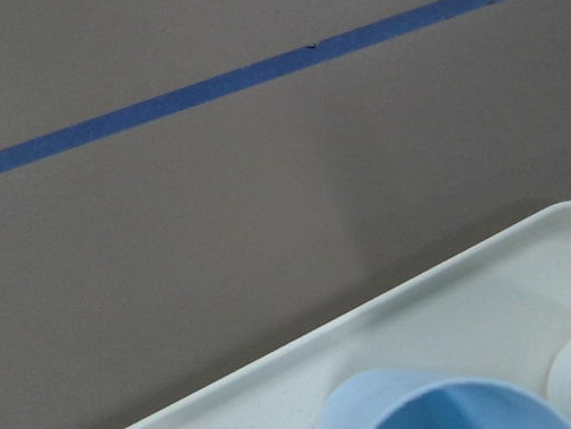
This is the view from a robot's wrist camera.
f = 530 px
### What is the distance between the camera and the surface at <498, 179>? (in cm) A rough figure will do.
Depth: 24 centimetres.

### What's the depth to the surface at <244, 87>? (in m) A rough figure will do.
Somewhere near 0.24 metres.

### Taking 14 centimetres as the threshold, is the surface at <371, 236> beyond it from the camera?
yes

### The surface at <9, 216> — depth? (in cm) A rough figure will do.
23 centimetres.

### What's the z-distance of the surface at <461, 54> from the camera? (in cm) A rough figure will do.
Roughly 25 centimetres.

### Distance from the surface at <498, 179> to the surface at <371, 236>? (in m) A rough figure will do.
Roughly 0.06 metres in a straight line.

